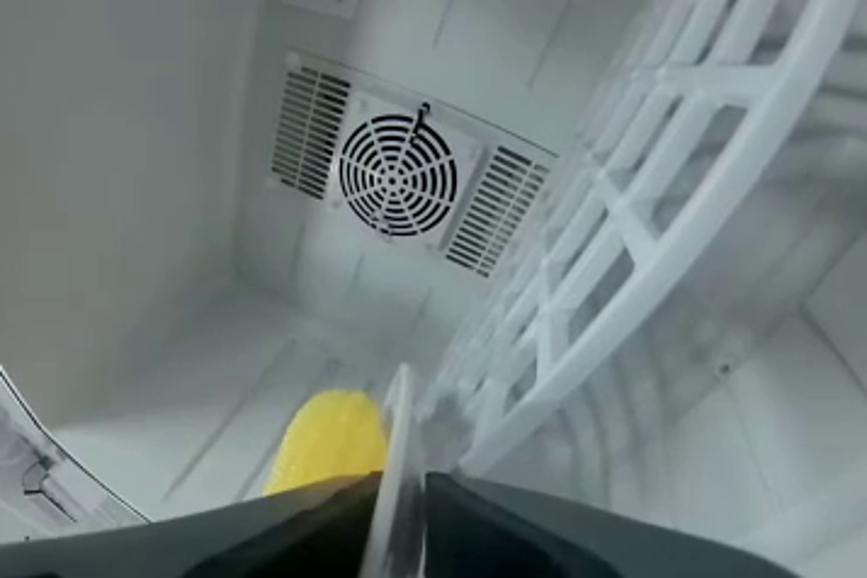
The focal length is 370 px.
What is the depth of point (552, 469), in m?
0.305
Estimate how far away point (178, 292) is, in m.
0.281
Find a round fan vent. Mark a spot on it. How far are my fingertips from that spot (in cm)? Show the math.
Where the fingertips would meet: pixel (382, 465), depth: about 10.7 cm
Round fan vent: pixel (406, 173), depth: about 23.2 cm
Forward = object depth - fingertip depth = 23.2 - 10.7 = 12.5 cm
Right of the fingertips: about 0.8 cm
Down from the fingertips: about -13.1 cm
Straight-line distance = sqrt(forward^2 + right^2 + down^2) = sqrt(12.5^2 + 0.8^2 + (-13.1)^2) = 18.1 cm
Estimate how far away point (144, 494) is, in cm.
19.4
